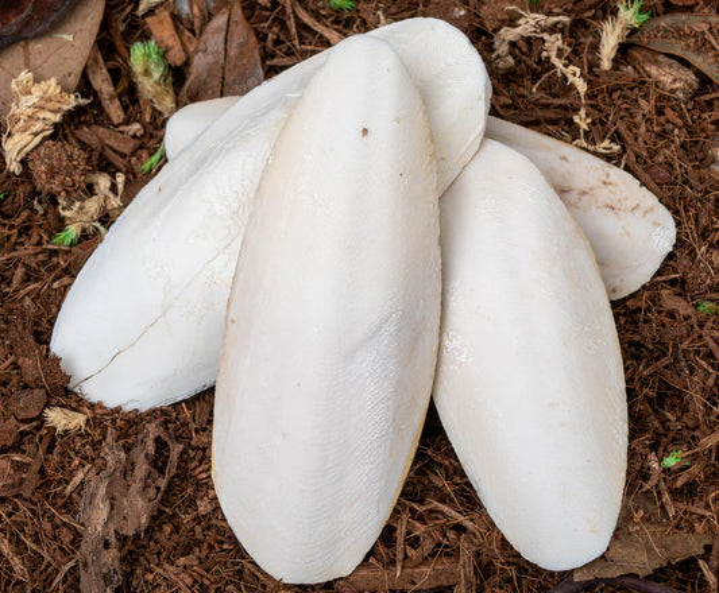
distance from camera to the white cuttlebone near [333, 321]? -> 34.3 centimetres
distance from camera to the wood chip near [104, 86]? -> 44.2 centimetres
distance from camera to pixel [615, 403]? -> 36.8 centimetres
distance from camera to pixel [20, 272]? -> 41.7 centimetres
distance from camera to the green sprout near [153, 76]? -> 43.3 centimetres
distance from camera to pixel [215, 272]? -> 37.6 centimetres
